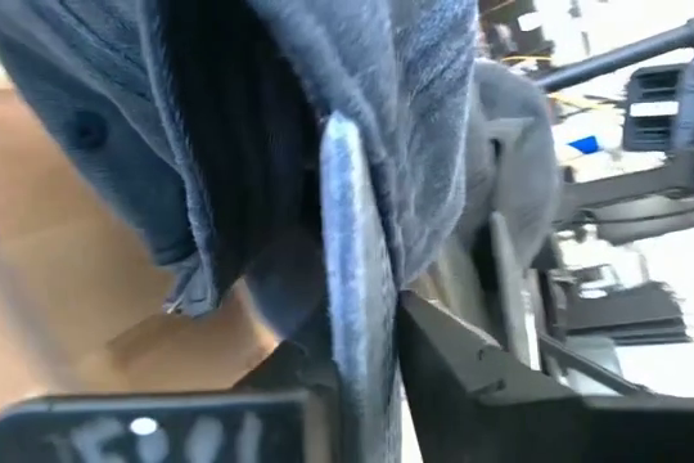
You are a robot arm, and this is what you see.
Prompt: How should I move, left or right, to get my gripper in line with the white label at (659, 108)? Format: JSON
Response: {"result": "right"}

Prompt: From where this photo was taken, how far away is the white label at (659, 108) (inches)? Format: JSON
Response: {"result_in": 11.8}

